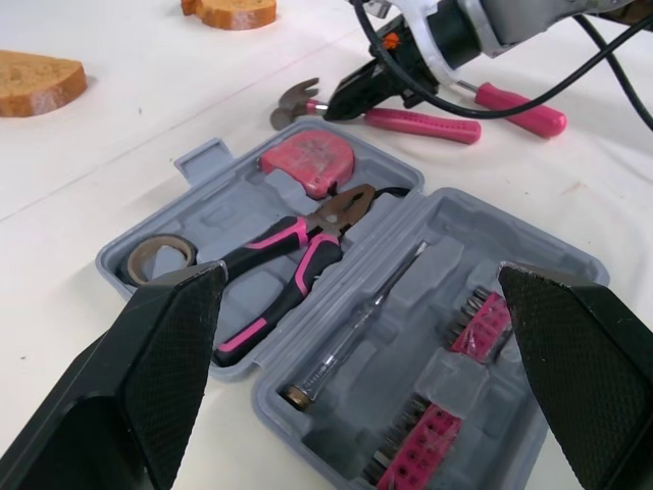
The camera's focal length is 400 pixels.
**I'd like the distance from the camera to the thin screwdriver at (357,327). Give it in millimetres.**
222 millimetres.

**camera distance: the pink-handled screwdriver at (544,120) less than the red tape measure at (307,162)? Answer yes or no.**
No.

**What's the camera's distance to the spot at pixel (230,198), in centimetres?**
28.0 centimetres.

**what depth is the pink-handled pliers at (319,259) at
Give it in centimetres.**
24.4 centimetres.

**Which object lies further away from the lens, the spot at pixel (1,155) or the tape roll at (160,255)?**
The spot at pixel (1,155).

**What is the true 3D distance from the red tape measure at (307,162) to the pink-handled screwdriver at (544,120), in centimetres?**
22.1 centimetres.

